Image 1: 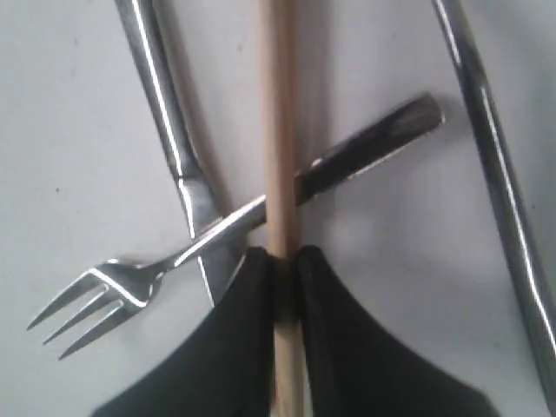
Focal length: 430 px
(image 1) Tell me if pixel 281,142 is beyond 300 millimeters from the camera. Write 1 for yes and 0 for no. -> 0
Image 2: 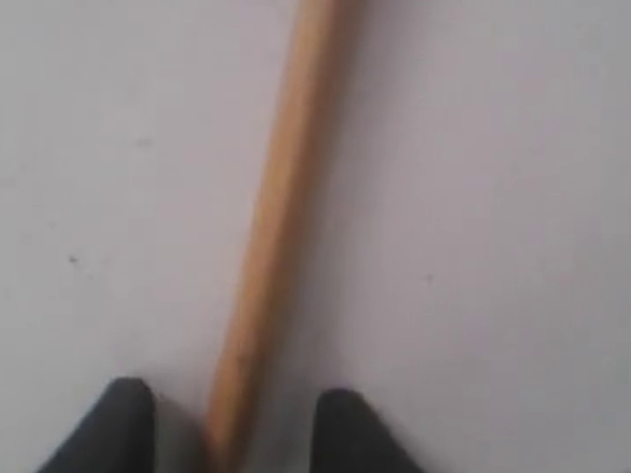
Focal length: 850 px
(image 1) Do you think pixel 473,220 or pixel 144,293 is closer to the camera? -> Pixel 473,220
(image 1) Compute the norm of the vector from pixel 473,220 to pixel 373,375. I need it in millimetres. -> Around 69 millimeters
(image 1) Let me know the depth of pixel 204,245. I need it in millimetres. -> Around 132 millimeters
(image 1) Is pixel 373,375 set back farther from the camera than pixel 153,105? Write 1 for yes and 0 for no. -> 0
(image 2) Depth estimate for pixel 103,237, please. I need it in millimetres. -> Around 118 millimeters
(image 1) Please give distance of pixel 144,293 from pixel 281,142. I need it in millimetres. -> Around 76 millimeters
